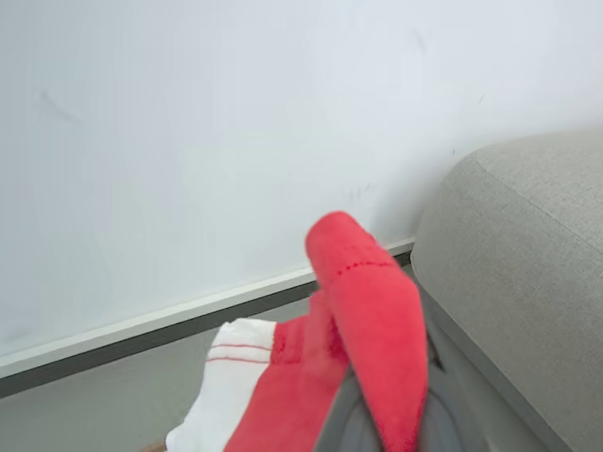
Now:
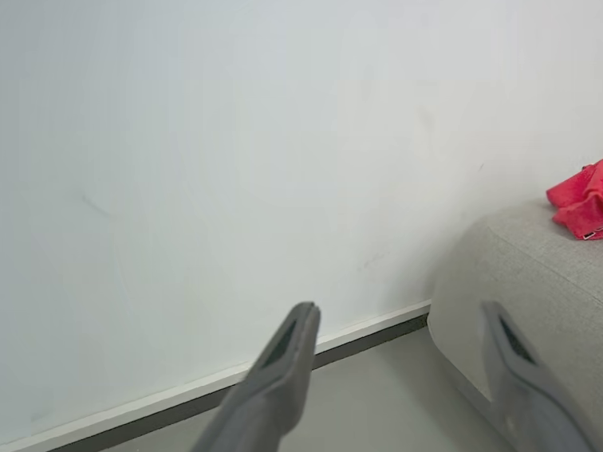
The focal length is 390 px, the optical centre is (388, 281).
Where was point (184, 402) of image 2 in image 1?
[168, 326]
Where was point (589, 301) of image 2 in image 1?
[569, 238]
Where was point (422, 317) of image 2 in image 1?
[405, 254]
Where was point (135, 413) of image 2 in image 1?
[120, 334]
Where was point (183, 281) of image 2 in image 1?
[164, 202]
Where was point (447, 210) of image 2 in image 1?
[436, 145]
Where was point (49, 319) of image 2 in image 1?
[27, 234]
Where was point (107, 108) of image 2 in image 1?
[80, 5]
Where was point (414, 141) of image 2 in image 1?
[407, 66]
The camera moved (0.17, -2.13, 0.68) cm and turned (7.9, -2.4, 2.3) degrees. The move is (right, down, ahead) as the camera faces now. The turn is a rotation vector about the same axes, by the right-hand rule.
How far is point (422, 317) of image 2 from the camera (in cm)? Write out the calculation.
Same point in image 1: (405, 254)
Lens distortion: small
With the camera's turn undone = (405, 254) rotated by (-7.9, 2.4, -2.3) degrees = (421, 307)
Parallax in y = 307 - 317 = -10 px
Pixels from centre = 307 - 281 = 26 px
Depth = (focal length * move down - pixels from centre * move ahead) / parallax = (390 * (-2.13) - 26 * 0.68) / (-10) = (-830.7 - 17.68) / (-10) = -848.38 / (-10) = 84.8 cm
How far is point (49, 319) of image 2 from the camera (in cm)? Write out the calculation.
Same point in image 1: (27, 234)
Lens distortion: too large to triangulate
Depth ~ 43.1 cm
